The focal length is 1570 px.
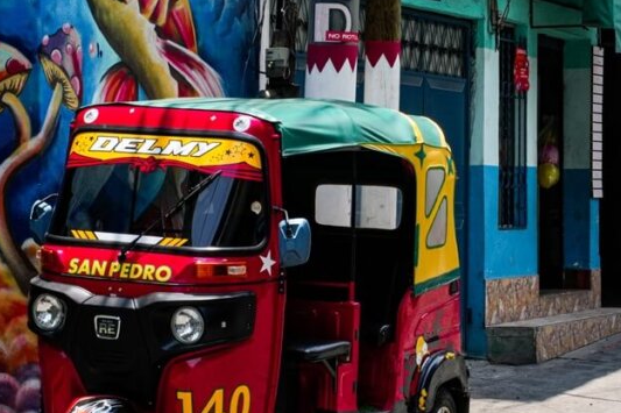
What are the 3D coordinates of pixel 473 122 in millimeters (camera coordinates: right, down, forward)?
(1501, -772, 14426)

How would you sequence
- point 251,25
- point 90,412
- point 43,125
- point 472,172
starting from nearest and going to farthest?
point 90,412
point 43,125
point 251,25
point 472,172

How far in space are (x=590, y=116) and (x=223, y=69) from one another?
7115mm

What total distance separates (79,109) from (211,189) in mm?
1047

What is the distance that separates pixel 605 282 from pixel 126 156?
12.1 meters

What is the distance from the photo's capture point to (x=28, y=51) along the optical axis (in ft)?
28.9

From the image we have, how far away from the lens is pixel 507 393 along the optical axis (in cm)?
1242

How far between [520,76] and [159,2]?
20.3 feet

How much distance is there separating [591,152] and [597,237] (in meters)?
0.95

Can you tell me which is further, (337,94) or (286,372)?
(337,94)

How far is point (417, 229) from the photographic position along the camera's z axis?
29.2 feet

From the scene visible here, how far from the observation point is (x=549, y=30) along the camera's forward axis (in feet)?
53.5

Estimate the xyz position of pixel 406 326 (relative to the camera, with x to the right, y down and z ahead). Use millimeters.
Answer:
(538, 675, 8827)

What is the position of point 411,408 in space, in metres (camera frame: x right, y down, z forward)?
(0.58, 1.15, 8.90)

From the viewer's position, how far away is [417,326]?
8.97 m

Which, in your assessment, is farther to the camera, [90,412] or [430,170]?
[430,170]

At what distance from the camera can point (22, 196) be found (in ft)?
29.1

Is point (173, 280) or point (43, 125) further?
point (43, 125)

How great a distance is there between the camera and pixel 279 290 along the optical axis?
25.7ft

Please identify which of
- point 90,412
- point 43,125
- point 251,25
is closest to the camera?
point 90,412

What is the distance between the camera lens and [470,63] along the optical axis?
14473 mm

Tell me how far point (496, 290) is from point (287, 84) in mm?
4452

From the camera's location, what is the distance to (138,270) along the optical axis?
755 cm
